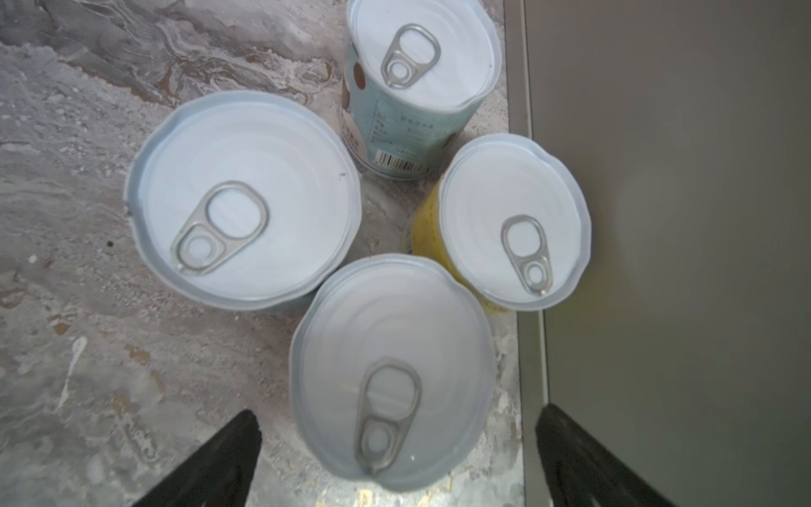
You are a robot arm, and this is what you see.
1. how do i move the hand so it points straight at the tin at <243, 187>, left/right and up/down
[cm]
left: 5.3 and up: 6.5
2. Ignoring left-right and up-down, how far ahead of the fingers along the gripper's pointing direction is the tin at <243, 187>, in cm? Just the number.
3.9
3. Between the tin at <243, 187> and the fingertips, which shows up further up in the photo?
the tin at <243, 187>
